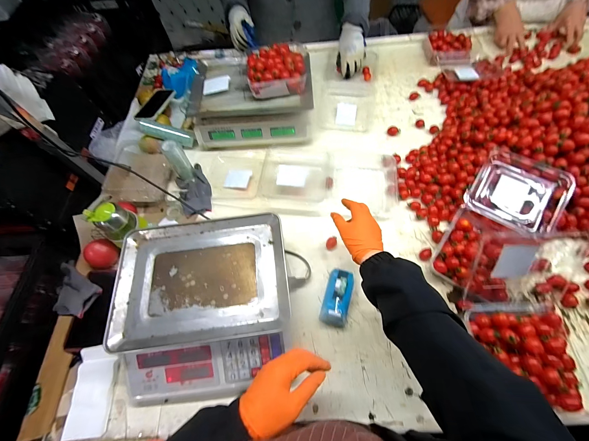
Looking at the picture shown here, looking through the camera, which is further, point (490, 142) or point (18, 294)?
point (490, 142)

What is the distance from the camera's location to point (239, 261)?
517mm

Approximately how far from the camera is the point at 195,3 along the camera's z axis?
207.7 centimetres

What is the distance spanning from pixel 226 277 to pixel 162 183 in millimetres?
362

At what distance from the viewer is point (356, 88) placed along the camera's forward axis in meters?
0.885

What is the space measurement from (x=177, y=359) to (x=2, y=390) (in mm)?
345

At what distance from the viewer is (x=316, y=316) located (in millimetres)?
559

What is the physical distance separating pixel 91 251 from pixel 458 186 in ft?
2.953

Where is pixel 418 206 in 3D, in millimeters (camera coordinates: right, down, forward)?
(317, -37, 654)

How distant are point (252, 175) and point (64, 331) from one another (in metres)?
0.548

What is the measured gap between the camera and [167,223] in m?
0.679

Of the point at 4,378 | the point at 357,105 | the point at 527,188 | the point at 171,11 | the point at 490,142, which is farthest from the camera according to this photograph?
the point at 171,11

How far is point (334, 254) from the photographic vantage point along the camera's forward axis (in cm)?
62.0

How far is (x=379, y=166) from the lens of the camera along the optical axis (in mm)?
733

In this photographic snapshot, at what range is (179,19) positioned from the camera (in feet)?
6.829

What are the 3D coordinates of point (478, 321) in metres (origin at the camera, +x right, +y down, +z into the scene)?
(0.360, 0.198, 0.499)

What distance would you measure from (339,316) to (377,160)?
0.460 metres

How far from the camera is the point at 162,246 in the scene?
539 millimetres

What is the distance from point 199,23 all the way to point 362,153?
2.269 m

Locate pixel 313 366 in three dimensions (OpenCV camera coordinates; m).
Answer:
(0.027, 0.204, 0.358)

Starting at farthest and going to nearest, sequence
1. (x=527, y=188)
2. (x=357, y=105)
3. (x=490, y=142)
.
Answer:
(x=357, y=105) → (x=490, y=142) → (x=527, y=188)

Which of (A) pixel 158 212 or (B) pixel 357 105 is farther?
(B) pixel 357 105
